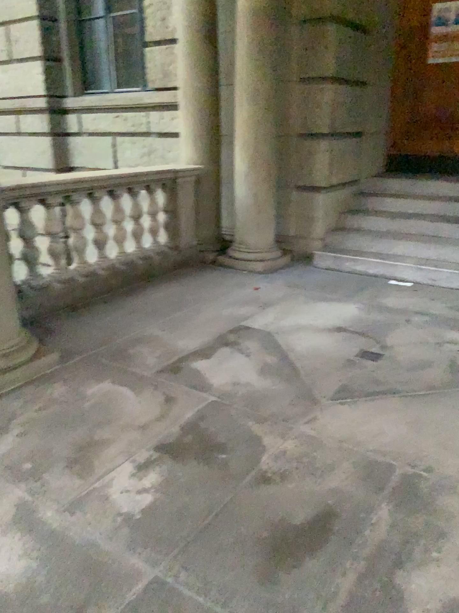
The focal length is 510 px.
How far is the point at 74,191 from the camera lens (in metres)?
4.03

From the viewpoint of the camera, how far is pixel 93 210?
14.1 ft

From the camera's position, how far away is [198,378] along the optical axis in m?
2.96

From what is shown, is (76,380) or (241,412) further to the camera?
(76,380)

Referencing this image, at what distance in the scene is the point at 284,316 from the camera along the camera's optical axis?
389 centimetres

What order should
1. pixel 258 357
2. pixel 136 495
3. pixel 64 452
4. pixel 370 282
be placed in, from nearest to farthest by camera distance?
pixel 136 495 → pixel 64 452 → pixel 258 357 → pixel 370 282

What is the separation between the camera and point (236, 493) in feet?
6.61

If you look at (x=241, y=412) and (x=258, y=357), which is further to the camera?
(x=258, y=357)

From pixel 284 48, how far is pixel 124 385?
3555mm

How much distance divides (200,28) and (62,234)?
2.40m

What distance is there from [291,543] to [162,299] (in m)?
2.74

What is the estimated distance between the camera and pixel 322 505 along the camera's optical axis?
6.37 feet

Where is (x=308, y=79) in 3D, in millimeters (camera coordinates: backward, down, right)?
(-4988, -2167, 785)

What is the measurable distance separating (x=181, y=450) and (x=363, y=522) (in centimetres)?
84

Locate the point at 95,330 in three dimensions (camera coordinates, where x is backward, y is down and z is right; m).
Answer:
(-3.62, 0.22, -0.95)

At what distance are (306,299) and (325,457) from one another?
214 centimetres

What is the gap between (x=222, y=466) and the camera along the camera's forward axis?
2.17 meters

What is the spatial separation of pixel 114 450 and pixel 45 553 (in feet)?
1.95

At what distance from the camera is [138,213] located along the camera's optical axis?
4.76 meters

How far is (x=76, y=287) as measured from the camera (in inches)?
165

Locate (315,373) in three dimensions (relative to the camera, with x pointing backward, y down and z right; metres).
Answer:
(-3.01, 0.44, 0.52)

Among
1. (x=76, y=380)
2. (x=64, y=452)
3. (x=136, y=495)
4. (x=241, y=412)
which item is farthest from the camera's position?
(x=76, y=380)

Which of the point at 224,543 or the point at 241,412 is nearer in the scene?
the point at 224,543
